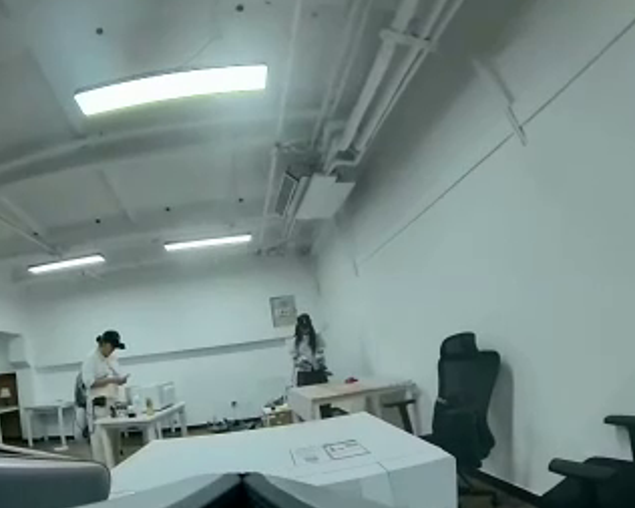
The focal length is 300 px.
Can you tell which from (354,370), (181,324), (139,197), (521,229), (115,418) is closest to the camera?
(521,229)

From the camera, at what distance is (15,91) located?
1.804 meters

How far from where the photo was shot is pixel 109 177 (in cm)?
308.7

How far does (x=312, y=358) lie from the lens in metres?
3.563

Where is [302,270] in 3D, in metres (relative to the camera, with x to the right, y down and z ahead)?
(-0.272, 0.289, 5.697)

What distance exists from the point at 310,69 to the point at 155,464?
3076 millimetres

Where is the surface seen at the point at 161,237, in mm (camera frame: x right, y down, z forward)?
(-2467, -346, 4543)

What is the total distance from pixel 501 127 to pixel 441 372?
5.334ft

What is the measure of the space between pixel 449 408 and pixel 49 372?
20.185ft

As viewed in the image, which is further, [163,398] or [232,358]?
[232,358]

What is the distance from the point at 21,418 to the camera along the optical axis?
334.1 centimetres

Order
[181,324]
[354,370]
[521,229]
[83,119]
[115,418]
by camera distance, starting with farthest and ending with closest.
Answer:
1. [181,324]
2. [354,370]
3. [83,119]
4. [115,418]
5. [521,229]

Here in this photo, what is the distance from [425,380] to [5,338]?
6984 mm

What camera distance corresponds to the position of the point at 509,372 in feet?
5.712

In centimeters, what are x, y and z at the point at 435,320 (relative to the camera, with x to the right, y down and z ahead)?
(99.6, 51.8, 251.2)

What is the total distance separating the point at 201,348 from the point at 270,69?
421.3 cm

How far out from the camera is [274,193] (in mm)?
4040

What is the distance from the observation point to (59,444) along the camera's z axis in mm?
3240

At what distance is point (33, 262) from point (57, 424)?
3.030m

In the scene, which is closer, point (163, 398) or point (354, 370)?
point (163, 398)

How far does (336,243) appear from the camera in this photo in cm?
462.8

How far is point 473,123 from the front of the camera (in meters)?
2.025

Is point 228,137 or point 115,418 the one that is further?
point 228,137
